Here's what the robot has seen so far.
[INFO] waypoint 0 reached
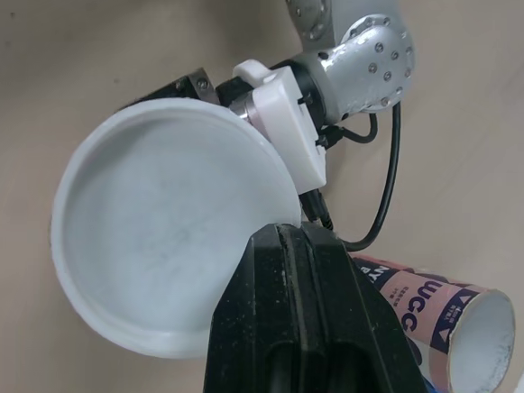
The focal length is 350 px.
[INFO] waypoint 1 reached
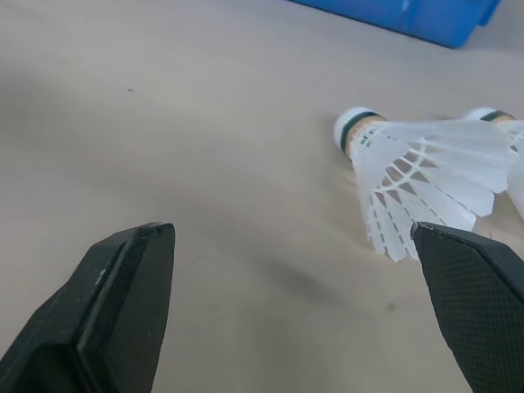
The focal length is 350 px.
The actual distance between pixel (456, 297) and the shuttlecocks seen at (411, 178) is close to 9 cm.
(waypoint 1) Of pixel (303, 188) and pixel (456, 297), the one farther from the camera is pixel (303, 188).
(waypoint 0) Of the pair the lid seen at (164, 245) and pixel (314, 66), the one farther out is pixel (314, 66).
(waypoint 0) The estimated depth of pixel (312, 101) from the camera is 18 cm.
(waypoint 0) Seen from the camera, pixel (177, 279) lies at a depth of 10 cm.
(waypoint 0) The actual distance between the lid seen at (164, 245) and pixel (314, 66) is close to 12 cm.
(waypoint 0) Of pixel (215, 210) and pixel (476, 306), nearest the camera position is pixel (215, 210).
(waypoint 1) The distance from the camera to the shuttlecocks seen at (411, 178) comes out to 16 cm.
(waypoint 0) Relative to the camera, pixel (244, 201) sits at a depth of 10 cm.
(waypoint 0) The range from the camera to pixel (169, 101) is 9 cm.
